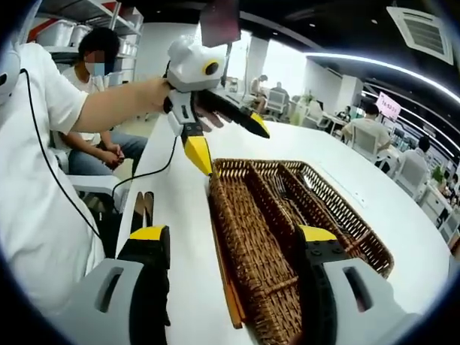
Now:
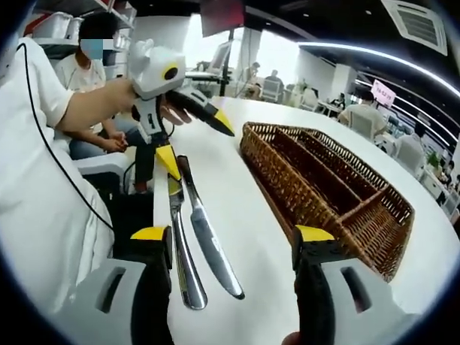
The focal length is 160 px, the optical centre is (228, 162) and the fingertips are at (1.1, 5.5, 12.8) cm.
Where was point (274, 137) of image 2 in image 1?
[248, 173]
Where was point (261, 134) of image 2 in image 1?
[234, 170]
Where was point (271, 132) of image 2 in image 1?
[245, 167]
